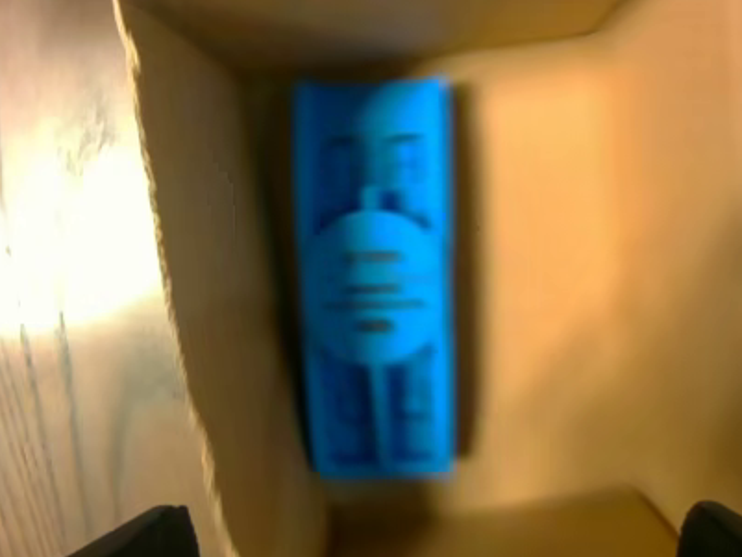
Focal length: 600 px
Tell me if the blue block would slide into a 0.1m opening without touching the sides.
Yes
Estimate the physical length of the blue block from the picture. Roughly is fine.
0.14m
